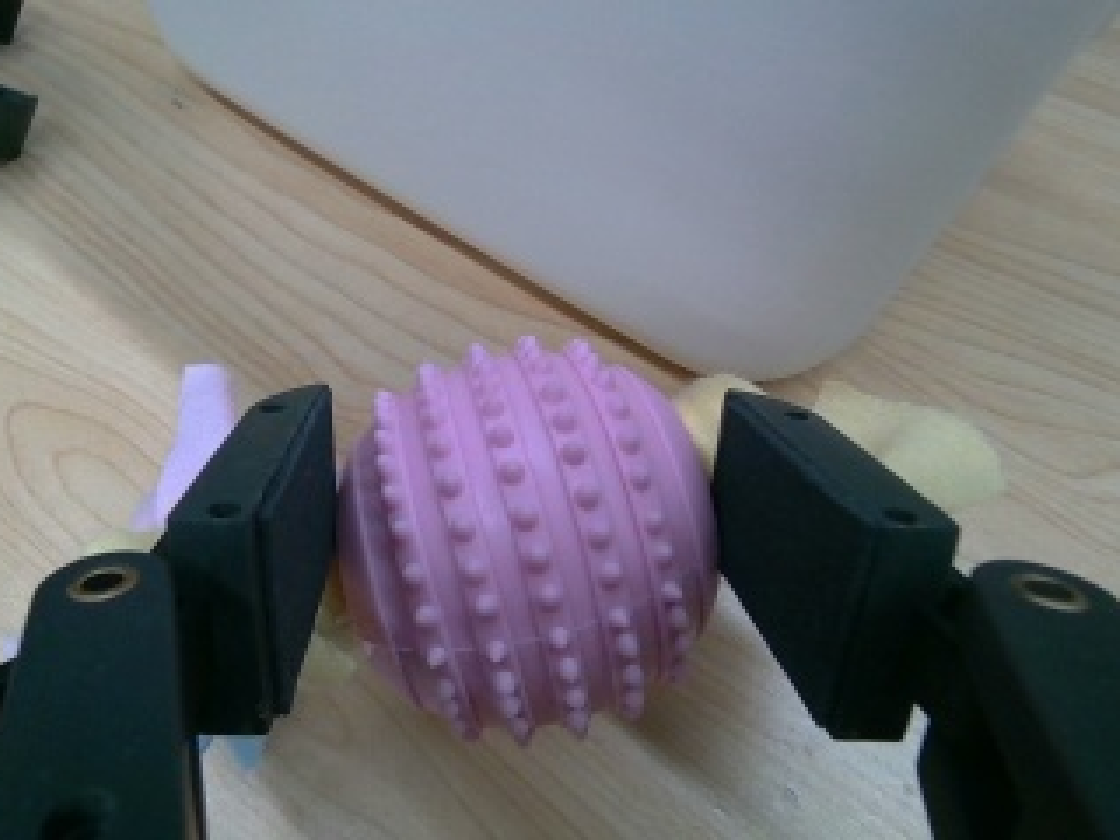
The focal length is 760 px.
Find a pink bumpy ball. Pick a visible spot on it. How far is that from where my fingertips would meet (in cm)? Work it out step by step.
Where the fingertips would meet: pixel (524, 464), depth ≈ 11.2 cm
Pink bumpy ball: pixel (530, 579), depth ≈ 9.0 cm
Ahead = object depth − fingertip depth = 9.0 − 11.2 = -2.2 cm
Right of the fingertips ≈ -0.1 cm
Down from the fingertips ≈ 1.2 cm
Distance = √(ahead² + right² + down²) = √((-2.2)² + (-0.1)² + 1.2²) = 2.5 cm
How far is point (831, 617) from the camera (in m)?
0.077
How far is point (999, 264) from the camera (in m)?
0.210
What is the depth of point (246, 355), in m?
0.204
